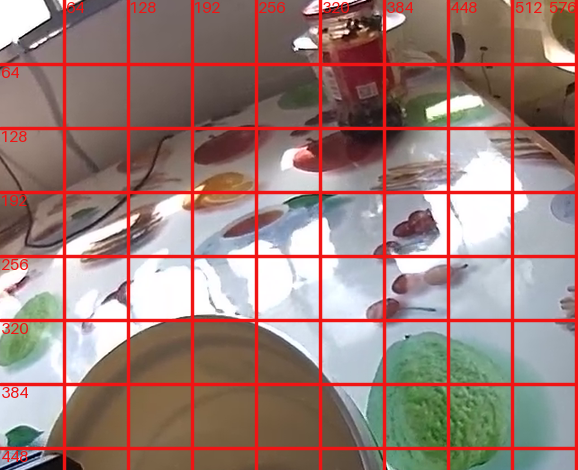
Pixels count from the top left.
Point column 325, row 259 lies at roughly 38.2 cm from the camera.
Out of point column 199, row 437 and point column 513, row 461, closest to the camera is point column 199, row 437.
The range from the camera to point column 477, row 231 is 35.0 cm.
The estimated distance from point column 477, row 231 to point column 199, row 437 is 25.4 cm.
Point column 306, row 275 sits 37.6 cm from the camera.
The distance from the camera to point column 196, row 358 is 15.0 cm.
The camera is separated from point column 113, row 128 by 73.8 cm.
